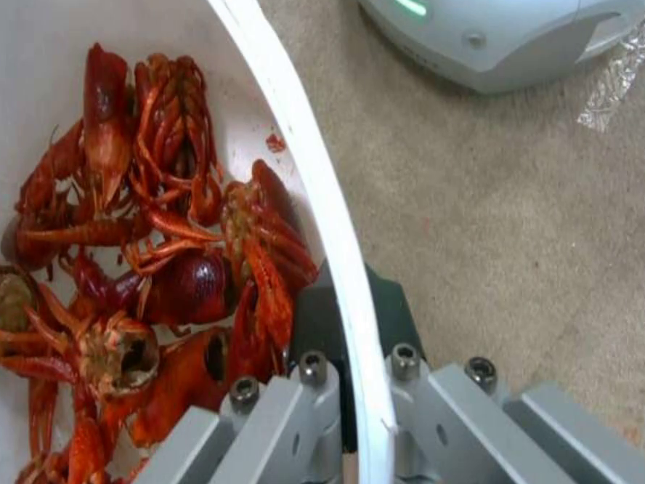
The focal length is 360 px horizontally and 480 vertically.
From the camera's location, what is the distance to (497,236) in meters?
0.68

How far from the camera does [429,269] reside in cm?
72.1

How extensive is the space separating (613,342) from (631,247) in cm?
13.1

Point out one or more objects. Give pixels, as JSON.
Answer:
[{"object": "container", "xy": [306, 167]}, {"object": "shrimp", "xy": [147, 254]}]

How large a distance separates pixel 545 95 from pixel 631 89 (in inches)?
4.98

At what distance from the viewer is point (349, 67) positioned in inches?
29.34

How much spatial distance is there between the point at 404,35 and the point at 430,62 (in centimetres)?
6.3

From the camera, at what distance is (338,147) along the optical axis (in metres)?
0.75

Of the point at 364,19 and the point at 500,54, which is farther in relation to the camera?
the point at 364,19

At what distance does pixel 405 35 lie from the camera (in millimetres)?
599

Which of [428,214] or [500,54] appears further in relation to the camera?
[428,214]

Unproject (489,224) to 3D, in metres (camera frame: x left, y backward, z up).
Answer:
(-0.316, -0.683, 0.025)

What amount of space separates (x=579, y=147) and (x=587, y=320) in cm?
23.6

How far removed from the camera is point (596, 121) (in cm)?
63.0

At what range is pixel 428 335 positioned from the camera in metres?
0.72

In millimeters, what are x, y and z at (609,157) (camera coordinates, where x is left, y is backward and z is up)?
(-497, -628, 110)

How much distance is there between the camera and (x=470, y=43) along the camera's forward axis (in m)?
0.53
